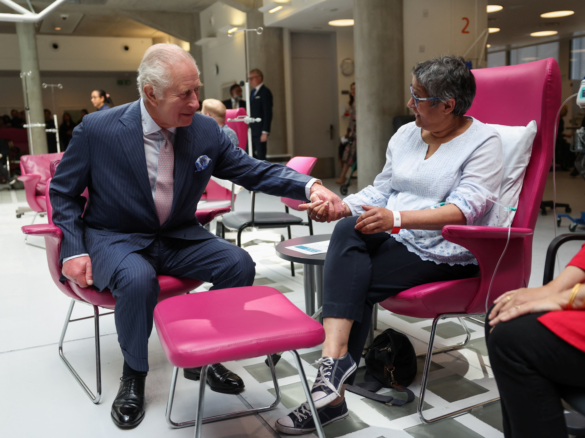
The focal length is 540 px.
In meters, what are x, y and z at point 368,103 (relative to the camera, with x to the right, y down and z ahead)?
(1.05, -1.60, 7.42)

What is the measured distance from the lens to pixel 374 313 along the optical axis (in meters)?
2.55

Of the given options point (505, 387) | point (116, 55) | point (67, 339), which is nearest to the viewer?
point (505, 387)

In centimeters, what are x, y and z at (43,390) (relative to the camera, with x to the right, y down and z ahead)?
(-98, 68, 213)

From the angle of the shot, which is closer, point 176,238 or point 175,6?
point 176,238

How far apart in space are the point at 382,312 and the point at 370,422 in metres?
1.19

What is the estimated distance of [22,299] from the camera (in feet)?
11.2

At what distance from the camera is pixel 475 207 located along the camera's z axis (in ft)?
6.01

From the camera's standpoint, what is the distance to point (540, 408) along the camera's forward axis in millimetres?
1170

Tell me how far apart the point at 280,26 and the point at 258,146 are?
105 inches

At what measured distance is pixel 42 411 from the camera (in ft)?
6.42

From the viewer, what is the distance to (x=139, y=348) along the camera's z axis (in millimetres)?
1855

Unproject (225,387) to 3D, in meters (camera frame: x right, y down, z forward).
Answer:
(-0.26, 0.65, 2.06)

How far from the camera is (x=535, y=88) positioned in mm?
1975

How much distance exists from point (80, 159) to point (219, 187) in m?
2.58

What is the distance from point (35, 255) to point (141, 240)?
313cm

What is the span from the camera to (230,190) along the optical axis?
453 centimetres

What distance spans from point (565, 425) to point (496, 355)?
0.65ft

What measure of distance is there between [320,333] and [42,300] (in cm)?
258

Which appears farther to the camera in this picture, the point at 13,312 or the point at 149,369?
the point at 13,312

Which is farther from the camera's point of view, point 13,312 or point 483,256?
point 13,312

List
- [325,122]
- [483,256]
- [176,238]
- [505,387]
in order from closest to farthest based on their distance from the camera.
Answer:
1. [505,387]
2. [483,256]
3. [176,238]
4. [325,122]

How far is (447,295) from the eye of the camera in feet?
5.87
